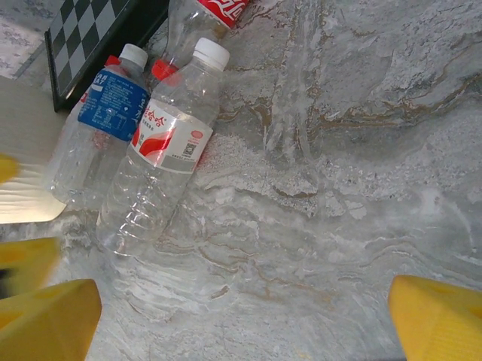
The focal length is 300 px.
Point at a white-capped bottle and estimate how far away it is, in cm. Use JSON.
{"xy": [175, 131], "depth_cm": 25.9}
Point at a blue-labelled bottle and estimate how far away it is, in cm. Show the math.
Position in the image: (93, 153)
Endpoints: (65, 203), (138, 48)
Size in the image = √((138 - 65)² + (203 - 48)²) = 171 px
Actual size ≈ 22.3 cm
Depth = focal length · actual size / size in the image = 300 · 22.3 / 171 = 39.1 cm
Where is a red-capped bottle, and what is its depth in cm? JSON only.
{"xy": [194, 19], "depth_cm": 27.7}
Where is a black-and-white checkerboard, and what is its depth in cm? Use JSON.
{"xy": [83, 22], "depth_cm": 43.1}
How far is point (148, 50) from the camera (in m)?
0.393
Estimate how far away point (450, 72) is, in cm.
18.9
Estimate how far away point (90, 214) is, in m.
0.433
